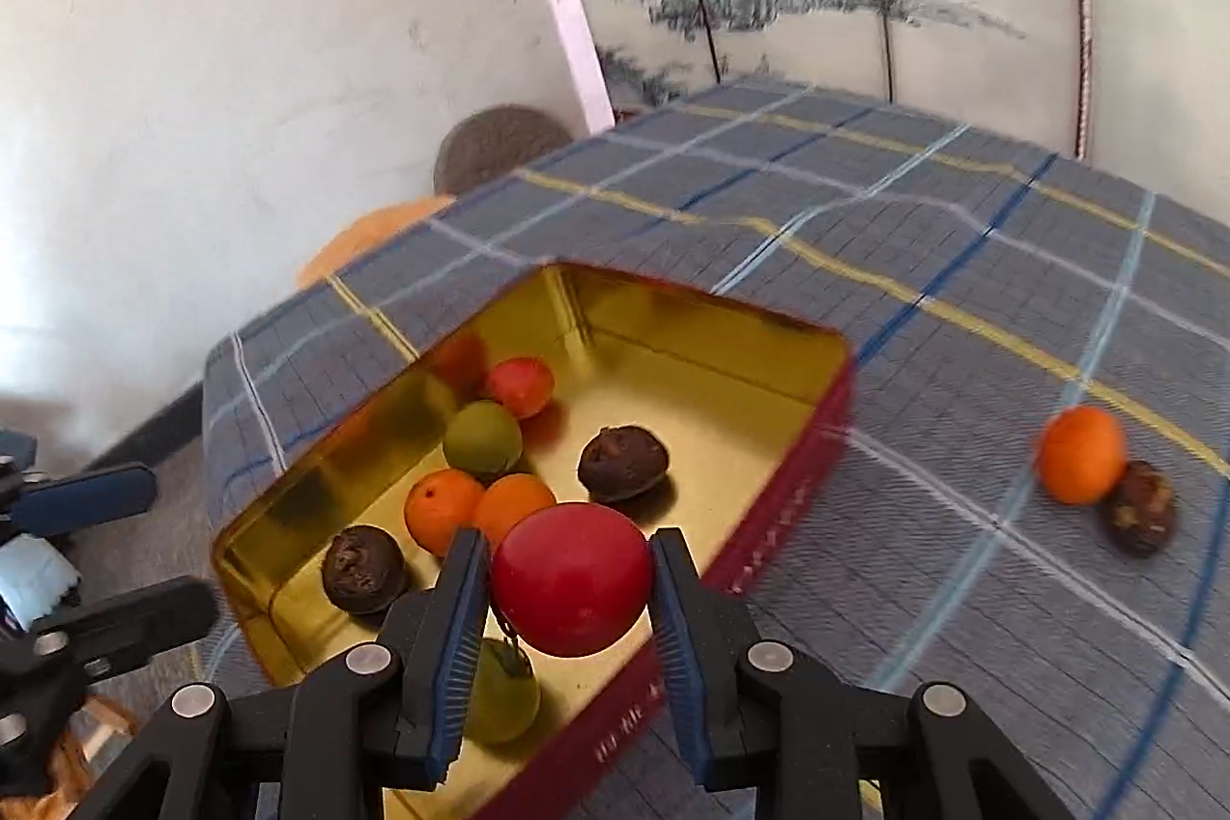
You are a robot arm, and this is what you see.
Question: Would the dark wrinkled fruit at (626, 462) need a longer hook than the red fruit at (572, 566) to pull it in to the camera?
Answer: yes

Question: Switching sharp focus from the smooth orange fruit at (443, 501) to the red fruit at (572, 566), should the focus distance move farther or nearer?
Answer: nearer

